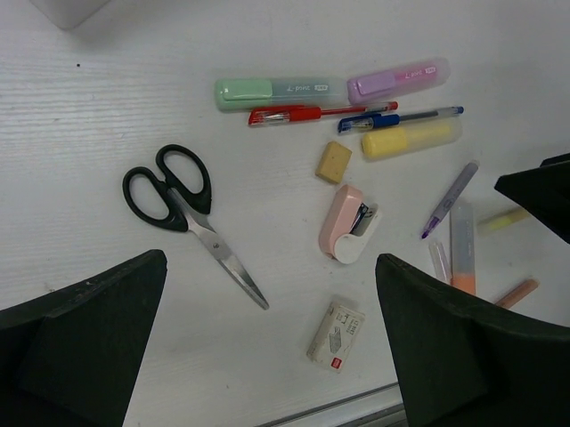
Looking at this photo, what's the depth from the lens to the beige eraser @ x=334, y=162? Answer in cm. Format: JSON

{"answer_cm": 30.6}

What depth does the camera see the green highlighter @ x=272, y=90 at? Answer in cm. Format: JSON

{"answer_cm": 28.4}

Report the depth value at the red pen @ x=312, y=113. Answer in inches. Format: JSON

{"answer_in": 11.9}

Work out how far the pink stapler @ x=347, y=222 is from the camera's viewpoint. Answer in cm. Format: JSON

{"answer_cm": 29.8}

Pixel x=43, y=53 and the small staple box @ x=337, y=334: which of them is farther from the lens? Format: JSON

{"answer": "small staple box @ x=337, y=334"}

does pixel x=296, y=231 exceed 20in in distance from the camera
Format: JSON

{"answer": false}

